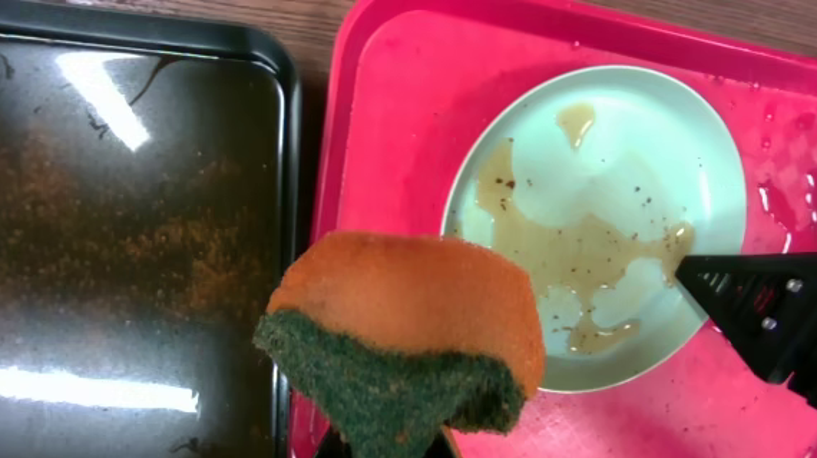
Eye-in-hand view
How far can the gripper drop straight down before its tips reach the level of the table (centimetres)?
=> 16.5 cm
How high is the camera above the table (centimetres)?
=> 25.0 cm
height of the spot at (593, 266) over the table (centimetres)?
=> 0.0 cm
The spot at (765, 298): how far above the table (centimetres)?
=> 6.0 cm
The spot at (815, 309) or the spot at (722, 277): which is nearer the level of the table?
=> The spot at (722, 277)
